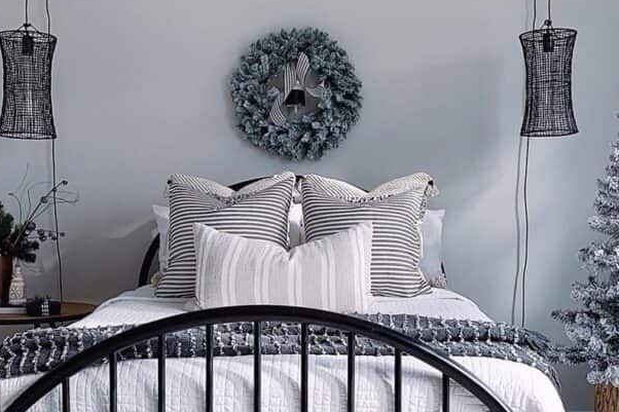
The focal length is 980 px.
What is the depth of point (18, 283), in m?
3.930
